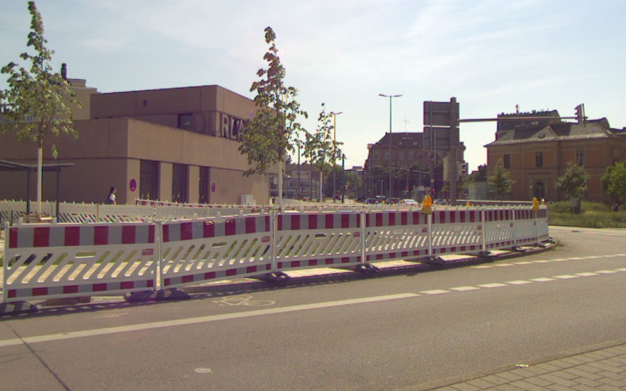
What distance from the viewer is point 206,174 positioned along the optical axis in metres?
32.4

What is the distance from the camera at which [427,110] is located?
29729 millimetres

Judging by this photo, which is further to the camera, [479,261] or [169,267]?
[479,261]

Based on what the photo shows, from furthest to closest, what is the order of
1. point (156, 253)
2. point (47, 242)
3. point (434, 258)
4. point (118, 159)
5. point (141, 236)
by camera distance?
point (118, 159)
point (156, 253)
point (434, 258)
point (141, 236)
point (47, 242)

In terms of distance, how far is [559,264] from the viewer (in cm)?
1260

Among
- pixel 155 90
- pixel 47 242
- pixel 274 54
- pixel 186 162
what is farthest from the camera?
pixel 155 90

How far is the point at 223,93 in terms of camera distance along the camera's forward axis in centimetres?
3451

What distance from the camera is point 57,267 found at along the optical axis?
994cm

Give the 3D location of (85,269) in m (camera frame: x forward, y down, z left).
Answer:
(9.58, 1.25, 3.94)

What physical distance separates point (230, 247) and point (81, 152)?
1310cm

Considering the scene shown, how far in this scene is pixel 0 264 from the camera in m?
10.7

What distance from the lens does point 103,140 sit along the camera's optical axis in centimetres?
2460

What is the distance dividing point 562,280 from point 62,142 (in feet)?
71.8

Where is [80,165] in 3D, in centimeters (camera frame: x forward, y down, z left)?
(2495, -128, 1054)

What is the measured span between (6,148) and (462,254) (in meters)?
22.3

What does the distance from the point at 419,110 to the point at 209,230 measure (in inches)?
881

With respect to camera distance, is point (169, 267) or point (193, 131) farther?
point (193, 131)

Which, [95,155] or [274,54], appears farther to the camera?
[95,155]

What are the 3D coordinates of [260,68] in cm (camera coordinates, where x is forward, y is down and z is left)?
(1577, -336, 147)

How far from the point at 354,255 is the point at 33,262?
6.22m

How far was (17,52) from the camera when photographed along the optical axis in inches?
494

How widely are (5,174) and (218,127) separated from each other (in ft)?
40.9

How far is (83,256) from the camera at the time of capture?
1245cm
